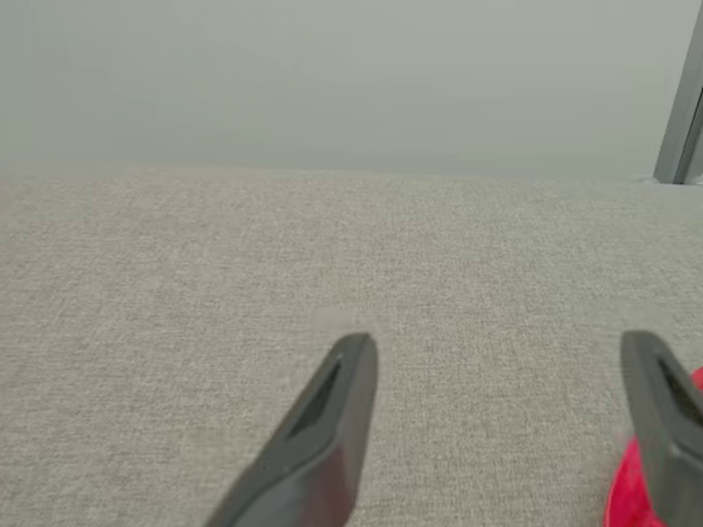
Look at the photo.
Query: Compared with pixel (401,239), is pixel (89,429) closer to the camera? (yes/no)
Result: yes
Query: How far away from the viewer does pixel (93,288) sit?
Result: 296 mm
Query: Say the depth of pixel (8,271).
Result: 314 mm
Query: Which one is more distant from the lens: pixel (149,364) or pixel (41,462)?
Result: pixel (149,364)
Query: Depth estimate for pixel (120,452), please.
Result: 215 mm
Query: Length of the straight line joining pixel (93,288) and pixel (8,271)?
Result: 46 mm
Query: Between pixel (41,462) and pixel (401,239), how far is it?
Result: 177 mm
